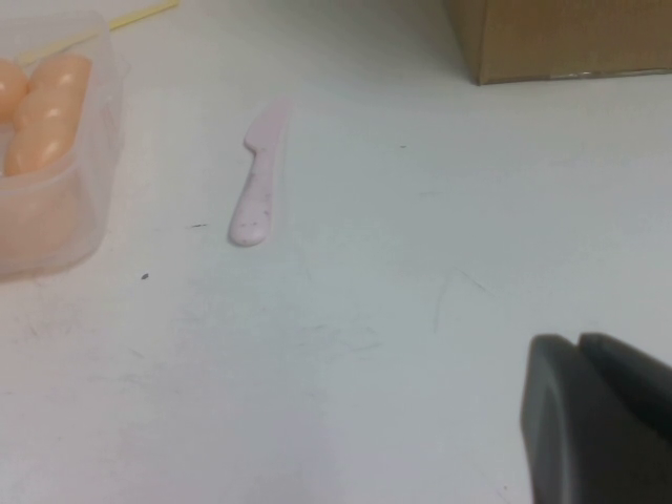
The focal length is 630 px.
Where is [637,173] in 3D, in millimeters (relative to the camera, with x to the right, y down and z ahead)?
(175, -48, 360)

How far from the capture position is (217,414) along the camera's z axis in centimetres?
26.2

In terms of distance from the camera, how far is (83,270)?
33.9 cm

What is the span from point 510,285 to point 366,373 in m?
0.085

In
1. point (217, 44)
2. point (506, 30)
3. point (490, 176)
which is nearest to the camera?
point (490, 176)

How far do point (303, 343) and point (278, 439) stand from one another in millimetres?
50

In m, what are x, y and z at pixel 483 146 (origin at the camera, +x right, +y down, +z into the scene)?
(0.096, -0.069, 0.391)

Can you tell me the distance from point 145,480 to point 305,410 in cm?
6.6

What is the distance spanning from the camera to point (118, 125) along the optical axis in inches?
17.00

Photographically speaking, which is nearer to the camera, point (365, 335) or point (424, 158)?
point (365, 335)

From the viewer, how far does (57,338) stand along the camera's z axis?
11.99 inches

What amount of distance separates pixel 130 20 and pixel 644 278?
46.9 centimetres

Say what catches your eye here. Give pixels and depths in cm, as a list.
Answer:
- cardboard box (567, 36): 42.3 cm

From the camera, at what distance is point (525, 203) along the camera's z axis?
0.347m

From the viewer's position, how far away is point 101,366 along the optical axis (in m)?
0.288

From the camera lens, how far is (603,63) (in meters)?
0.435

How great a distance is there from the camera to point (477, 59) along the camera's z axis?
44.0cm

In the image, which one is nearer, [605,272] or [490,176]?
[605,272]
